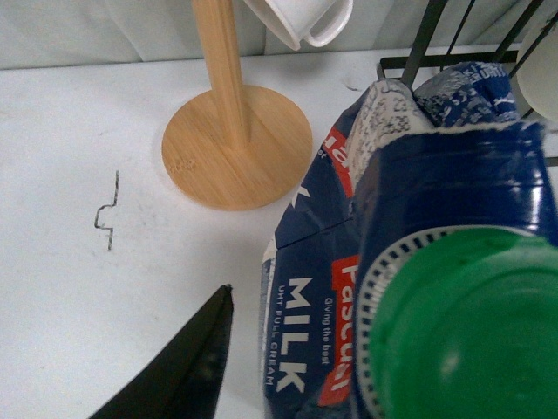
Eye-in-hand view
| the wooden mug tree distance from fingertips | 20.3 centimetres |
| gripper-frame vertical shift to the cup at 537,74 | 3.6 centimetres up |
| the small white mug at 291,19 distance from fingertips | 15.4 centimetres |
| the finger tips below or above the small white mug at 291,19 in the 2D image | below |
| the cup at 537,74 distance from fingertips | 23.3 centimetres |
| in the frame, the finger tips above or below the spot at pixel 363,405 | above |
